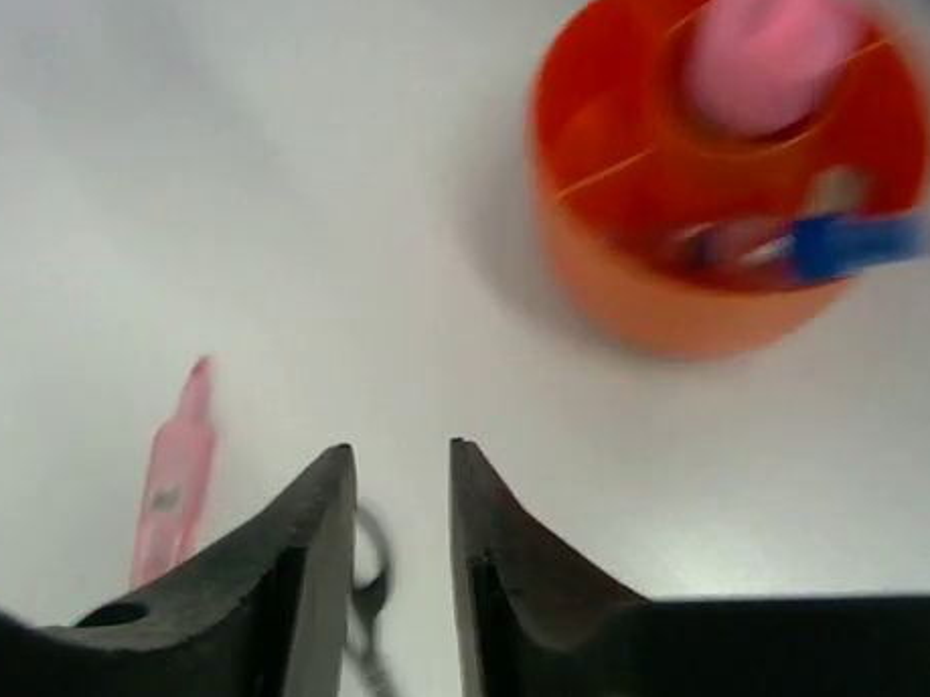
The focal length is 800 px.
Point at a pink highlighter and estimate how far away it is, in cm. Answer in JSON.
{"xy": [175, 491], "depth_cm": 36.0}
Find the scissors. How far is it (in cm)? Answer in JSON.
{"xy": [369, 594], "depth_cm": 34.5}
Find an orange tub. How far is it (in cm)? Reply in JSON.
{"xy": [631, 169], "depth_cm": 29.5}
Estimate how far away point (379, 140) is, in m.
0.419
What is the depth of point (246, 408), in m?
0.381
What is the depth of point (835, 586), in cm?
32.6
